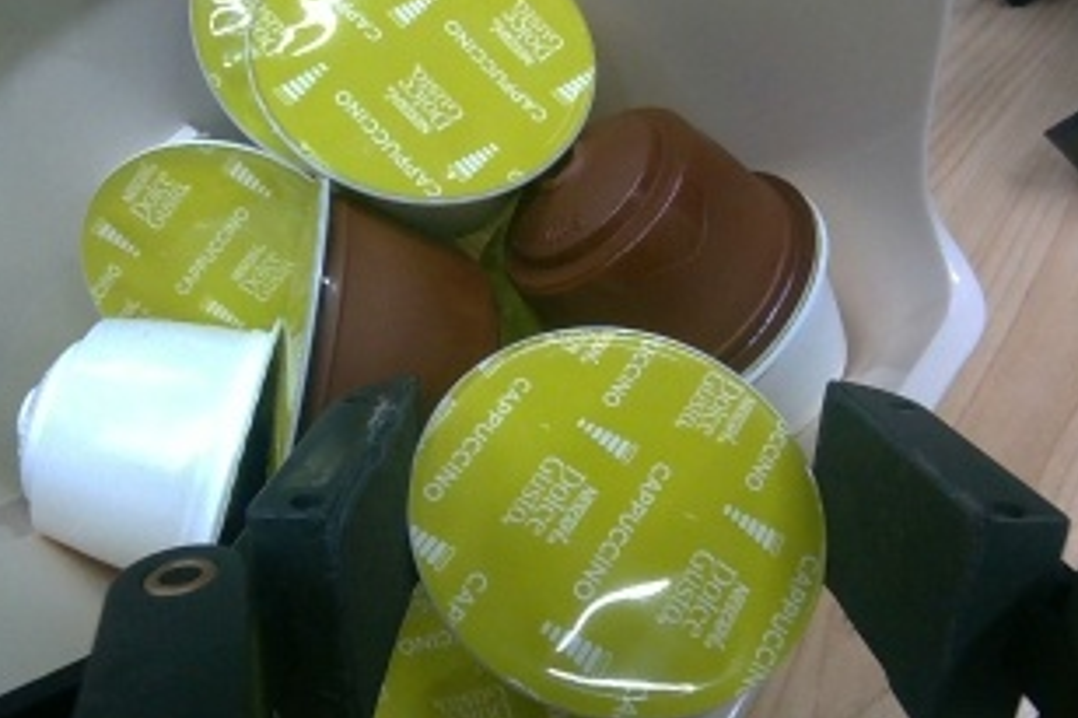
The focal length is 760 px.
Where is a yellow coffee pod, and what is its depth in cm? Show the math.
Pixel: (617, 509)
Edges: (411, 525), (820, 525)
Apparent span = 820 - 411 = 409 px
Real span ≈ 4.6 cm
Distance from the camera = focal length × real span / apparent span = 760 × 4.6 / 409 = 8.5 cm
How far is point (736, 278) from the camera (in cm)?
11.8
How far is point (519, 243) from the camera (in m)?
0.122
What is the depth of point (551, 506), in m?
0.083
